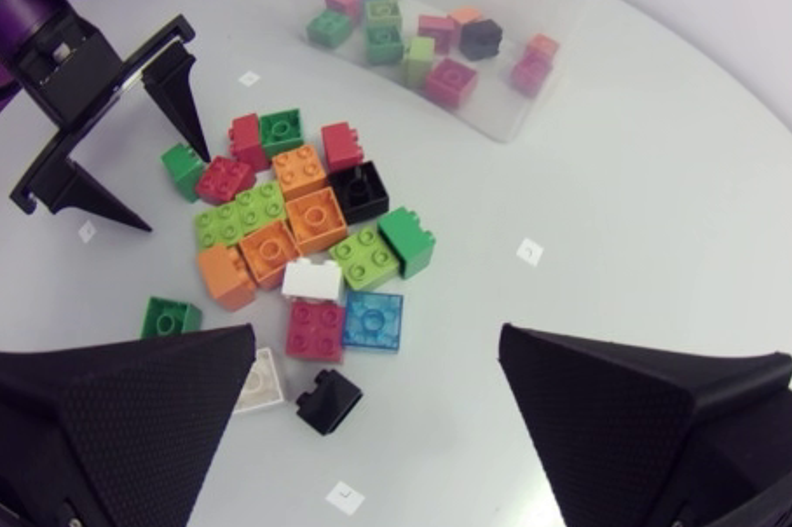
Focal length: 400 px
(1) The blue brick at column 372, row 321 — how wide is it in reality? (Unit: centimetres)
Solution: 3.2
(2) Estimate, in the real 3D scene, the distance from the blue brick at column 372, row 321 to the little black brick at column 330, row 400. (Unit: centimetres)
Solution: 5.1
(3) Of the little black brick at column 330, row 400 and the blue brick at column 372, row 321, which is a longer way from the camera?
Solution: blue brick
